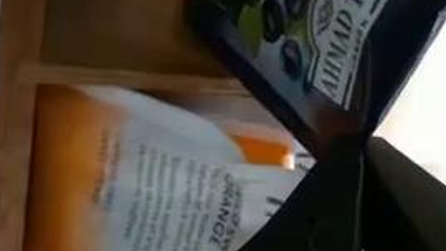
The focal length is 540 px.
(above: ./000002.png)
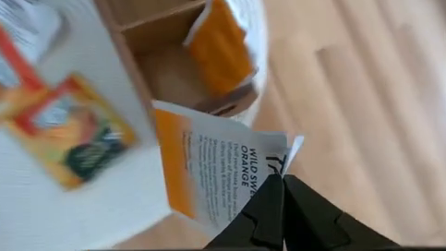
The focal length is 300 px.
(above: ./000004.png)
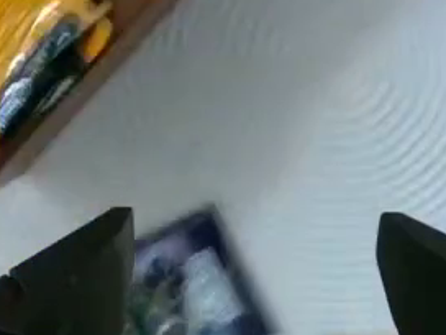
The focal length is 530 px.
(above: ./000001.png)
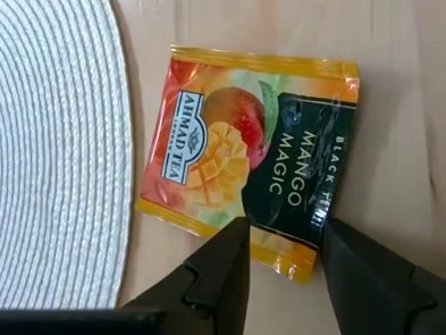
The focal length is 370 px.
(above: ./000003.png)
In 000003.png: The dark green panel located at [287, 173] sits 10.7 centimetres from the camera.
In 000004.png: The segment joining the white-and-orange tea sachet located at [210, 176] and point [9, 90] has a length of 20.0 centimetres.
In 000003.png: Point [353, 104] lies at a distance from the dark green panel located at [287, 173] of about 2.7 centimetres.
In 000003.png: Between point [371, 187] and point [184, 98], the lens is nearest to point [371, 187].
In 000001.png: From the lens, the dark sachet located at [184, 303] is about 23.7 centimetres away.
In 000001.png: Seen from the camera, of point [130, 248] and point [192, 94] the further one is point [192, 94].
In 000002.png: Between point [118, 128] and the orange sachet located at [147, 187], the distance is 1.5 centimetres.
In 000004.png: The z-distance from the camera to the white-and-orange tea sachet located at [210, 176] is 13.4 centimetres.
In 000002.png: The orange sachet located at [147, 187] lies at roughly 13.0 centimetres from the camera.
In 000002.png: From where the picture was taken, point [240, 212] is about 11.9 centimetres away.
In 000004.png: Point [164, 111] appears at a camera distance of 14.5 centimetres.
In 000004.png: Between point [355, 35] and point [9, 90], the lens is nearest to point [9, 90].
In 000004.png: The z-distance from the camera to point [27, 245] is 23.8 centimetres.
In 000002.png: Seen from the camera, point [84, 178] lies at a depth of 13.7 centimetres.
